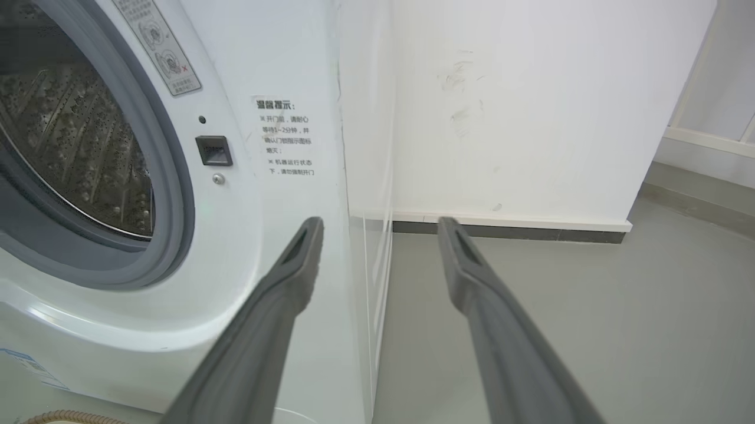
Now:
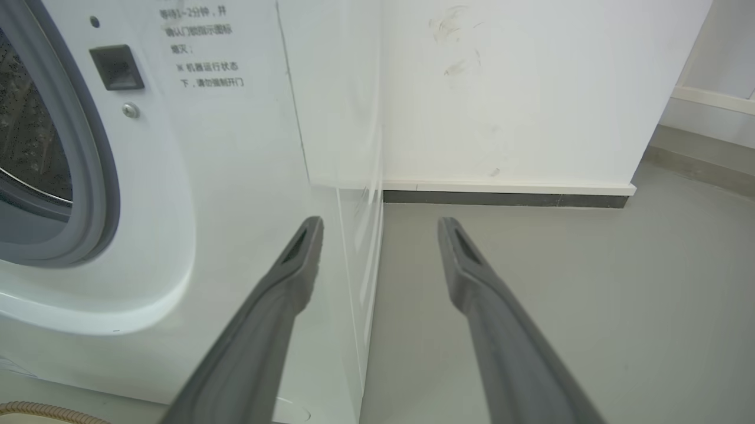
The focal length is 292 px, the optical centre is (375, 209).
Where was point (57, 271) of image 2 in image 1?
[119, 294]
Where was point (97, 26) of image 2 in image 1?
[203, 122]
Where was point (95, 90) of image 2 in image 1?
[192, 163]
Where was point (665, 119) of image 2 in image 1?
[660, 157]
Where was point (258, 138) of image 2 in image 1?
[318, 207]
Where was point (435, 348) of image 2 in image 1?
[440, 375]
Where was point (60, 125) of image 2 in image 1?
[158, 185]
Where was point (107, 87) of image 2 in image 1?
[204, 163]
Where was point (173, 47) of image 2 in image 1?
[268, 149]
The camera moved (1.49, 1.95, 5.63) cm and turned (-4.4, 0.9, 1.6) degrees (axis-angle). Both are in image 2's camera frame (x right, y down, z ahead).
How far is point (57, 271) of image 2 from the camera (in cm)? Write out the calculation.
In image 1: (119, 294)
Lens distortion: too large to triangulate
Depth ≈ 27.1 cm
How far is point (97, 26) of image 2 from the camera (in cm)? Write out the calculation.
In image 1: (203, 122)
Lens distortion: too large to triangulate
Depth ≈ 13.7 cm
